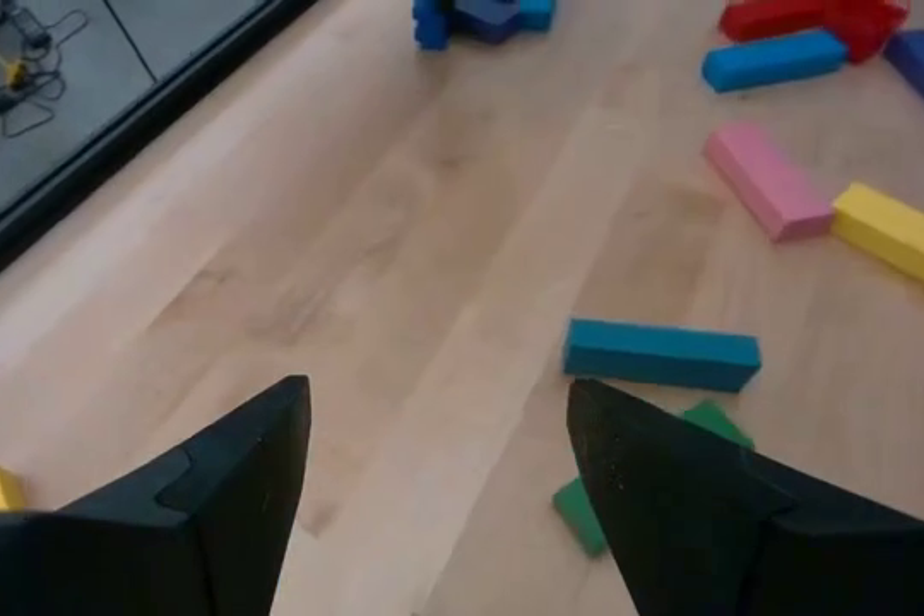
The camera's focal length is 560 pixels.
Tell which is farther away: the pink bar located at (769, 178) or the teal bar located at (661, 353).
pink bar

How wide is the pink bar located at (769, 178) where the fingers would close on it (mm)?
30

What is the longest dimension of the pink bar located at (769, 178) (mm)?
76

